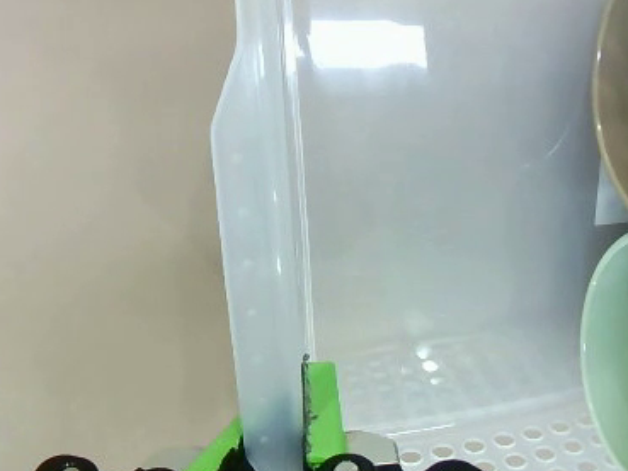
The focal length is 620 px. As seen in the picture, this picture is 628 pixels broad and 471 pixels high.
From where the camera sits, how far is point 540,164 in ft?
0.752

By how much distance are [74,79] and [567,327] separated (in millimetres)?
228

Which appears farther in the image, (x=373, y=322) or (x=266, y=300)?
(x=373, y=322)

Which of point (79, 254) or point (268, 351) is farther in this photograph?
point (79, 254)

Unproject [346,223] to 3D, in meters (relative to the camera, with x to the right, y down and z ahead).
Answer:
(0.012, -0.005, 0.236)

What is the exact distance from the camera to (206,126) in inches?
8.91

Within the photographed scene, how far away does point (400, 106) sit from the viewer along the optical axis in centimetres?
21.9

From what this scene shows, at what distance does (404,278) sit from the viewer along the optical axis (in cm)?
24.3

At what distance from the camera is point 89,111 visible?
0.739 feet

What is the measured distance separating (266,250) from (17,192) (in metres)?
0.169

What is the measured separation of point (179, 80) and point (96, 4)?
4.4cm

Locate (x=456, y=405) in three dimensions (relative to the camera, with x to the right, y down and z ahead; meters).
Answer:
(0.063, 0.075, 0.260)

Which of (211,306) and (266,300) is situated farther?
(211,306)

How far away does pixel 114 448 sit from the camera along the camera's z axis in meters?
0.280

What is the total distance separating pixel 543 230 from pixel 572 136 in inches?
1.55

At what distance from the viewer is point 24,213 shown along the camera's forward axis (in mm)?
241

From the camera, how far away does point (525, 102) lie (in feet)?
0.714

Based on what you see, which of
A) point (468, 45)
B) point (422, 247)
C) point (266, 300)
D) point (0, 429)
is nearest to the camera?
point (266, 300)

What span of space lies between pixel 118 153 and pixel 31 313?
8.9 centimetres

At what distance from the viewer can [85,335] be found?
0.259 metres

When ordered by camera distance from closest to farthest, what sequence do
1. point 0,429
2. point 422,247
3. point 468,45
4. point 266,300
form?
point 266,300 → point 468,45 → point 422,247 → point 0,429

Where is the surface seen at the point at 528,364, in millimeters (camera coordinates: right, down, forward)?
(94, 57, 256)

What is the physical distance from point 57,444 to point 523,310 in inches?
9.14
